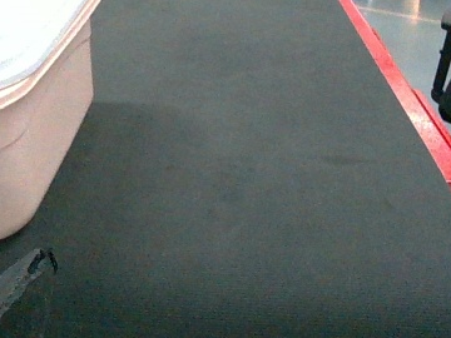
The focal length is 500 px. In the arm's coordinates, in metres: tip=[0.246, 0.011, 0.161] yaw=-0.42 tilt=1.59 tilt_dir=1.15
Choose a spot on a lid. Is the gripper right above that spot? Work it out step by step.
Lid: at (4, 16)
Where the gripper would land: below the image
Offset right in the image ≈ -0.184 m
Offset up in the image ≈ 0.345 m
Image right, in the arm's axes = (cos(yaw), sin(yaw)) = (cos(-0.42), sin(-0.42)) = (0.913, -0.408)
Image up, in the arm's axes = (-sin(yaw), cos(yaw)) = (0.408, 0.913)
Move = offset right × image right + offset up × image up = -0.184 × (0.913, -0.408) + 0.345 × (0.408, 0.913) = (-0.027, 0.390) m
Target = tip + move = (0.246, 0.011) + (-0.027, 0.390) = (0.219, 0.401) m
Length of the move = √((-0.027)² + 0.390²) = 0.391 m
Lined up (within 0.02 m)? 0.391 ≥ 0.02, so no
